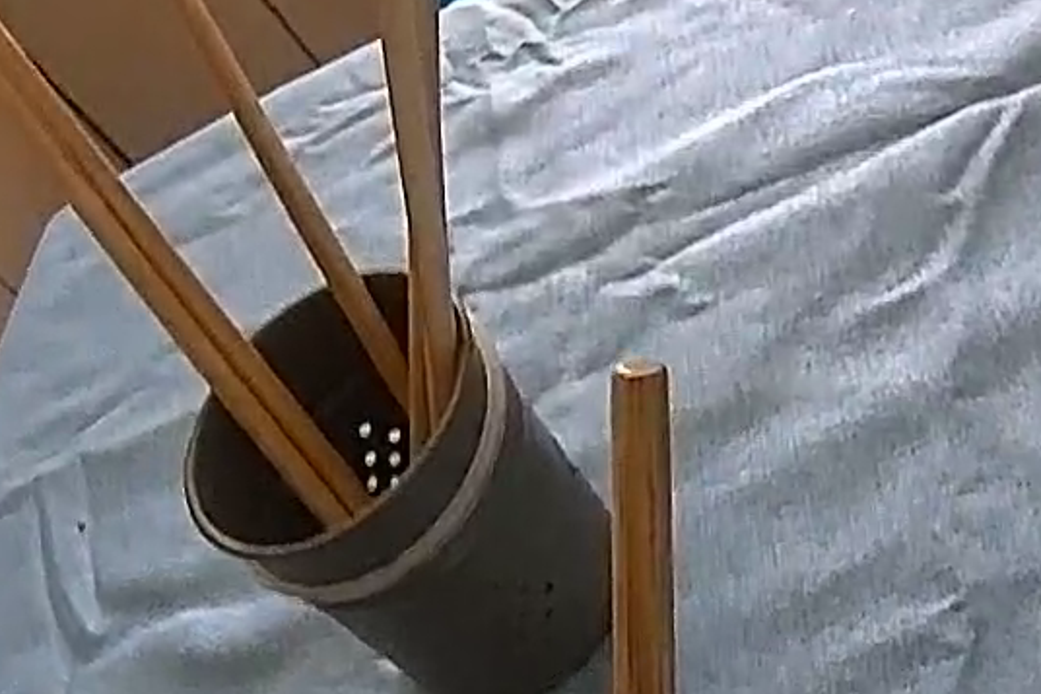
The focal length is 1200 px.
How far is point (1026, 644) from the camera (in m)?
0.277
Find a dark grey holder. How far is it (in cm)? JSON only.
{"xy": [478, 555], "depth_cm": 27.8}
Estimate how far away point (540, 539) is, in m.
0.297
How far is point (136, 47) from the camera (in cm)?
148.3
